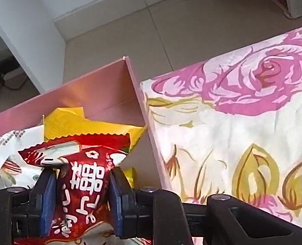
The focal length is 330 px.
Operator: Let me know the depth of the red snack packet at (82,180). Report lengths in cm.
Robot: 12.3 cm
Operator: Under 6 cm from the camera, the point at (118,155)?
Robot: no
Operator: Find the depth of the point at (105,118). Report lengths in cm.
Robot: 30.1 cm
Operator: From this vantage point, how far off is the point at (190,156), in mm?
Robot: 246 mm
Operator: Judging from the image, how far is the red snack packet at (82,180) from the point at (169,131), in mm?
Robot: 154 mm
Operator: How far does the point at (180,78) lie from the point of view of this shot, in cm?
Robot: 30.9 cm
